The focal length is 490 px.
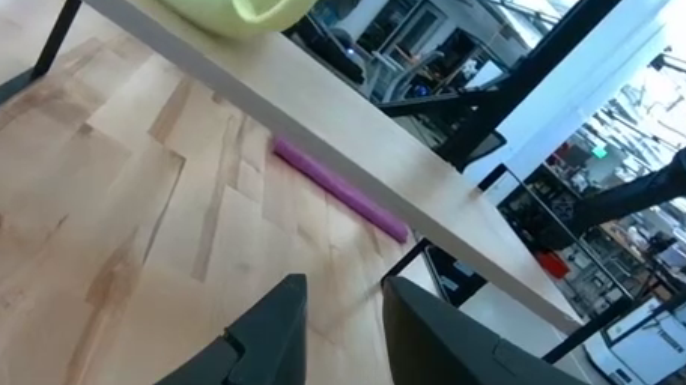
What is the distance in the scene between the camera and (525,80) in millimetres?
711

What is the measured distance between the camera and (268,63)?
0.324 metres

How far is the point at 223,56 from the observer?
26.3cm

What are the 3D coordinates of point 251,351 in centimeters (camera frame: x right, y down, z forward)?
(-1.3, 2.3, 6.8)

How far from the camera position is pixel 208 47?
25.4 cm

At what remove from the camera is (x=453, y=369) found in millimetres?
70

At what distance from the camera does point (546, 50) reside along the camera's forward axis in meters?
0.699

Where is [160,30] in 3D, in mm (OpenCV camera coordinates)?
(-88, -78, 229)

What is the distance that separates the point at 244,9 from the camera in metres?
0.256

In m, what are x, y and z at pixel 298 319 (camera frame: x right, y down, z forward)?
(-0.008, 0.022, 0.083)

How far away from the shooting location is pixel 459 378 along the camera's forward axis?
0.223 ft

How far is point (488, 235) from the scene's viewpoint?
0.456 metres
